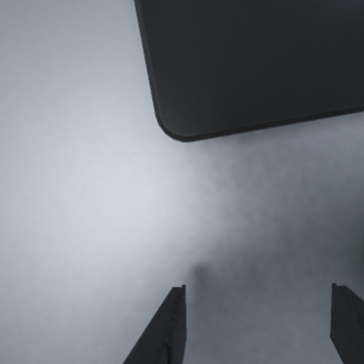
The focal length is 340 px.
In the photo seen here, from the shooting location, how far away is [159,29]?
0.347 ft

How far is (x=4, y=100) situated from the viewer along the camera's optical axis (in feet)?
0.382

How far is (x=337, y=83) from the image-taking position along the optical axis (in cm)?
10.5

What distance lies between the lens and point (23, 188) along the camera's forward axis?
117mm

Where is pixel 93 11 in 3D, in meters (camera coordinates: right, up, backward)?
(-0.028, 0.056, -0.114)

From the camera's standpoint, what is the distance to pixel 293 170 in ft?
0.376

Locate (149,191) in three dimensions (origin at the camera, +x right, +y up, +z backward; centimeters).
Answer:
(-1.0, -0.3, -11.6)

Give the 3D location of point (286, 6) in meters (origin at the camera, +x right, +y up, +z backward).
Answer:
(0.034, 0.057, -0.104)

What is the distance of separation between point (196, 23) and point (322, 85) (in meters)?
0.045

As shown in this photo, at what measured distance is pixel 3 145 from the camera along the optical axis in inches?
4.61

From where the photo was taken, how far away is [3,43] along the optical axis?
116 mm

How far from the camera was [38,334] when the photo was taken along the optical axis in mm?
119

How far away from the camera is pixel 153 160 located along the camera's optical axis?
116 millimetres
